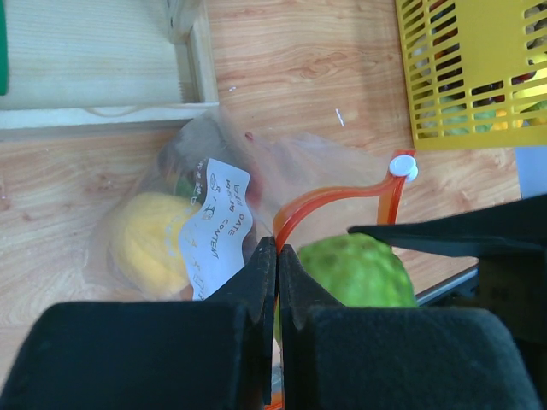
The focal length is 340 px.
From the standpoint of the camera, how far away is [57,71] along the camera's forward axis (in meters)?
0.328

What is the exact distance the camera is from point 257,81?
41.9cm

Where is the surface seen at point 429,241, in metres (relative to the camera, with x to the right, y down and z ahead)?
(0.072, 0.016, 0.159)

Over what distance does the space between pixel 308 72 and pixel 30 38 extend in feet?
1.012

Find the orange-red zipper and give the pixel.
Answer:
(342, 195)

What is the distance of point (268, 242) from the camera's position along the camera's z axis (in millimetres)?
145

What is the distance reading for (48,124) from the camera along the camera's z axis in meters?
0.286

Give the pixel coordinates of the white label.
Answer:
[214,226]

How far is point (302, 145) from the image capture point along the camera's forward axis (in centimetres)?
44.4

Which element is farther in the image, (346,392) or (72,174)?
(72,174)

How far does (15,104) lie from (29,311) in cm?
20.1

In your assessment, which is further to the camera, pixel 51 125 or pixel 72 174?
pixel 72 174

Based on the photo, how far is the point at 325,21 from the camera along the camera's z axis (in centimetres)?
45.8

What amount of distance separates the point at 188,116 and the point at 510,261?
29.2 centimetres

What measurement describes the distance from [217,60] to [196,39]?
63mm

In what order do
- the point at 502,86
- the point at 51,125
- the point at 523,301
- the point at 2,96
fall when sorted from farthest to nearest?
the point at 502,86, the point at 2,96, the point at 51,125, the point at 523,301

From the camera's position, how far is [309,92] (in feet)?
1.473

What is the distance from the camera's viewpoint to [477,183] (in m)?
0.588

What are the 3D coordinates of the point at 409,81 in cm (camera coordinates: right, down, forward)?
(19.7, -19.0, 49.8)
